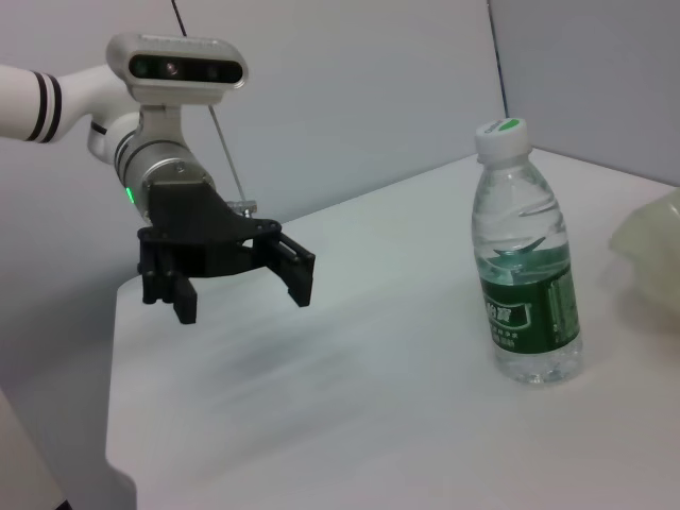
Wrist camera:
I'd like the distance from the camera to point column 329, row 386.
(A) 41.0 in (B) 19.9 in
(B)
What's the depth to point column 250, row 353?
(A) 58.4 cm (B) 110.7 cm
(A)
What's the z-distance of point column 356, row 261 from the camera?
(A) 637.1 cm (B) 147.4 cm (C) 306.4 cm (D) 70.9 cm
(D)
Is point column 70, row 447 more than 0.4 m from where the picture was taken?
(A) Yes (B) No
(A)
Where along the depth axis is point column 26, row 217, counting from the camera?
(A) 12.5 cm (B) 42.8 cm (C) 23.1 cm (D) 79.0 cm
(D)
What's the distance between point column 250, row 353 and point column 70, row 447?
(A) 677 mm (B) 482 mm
(B)
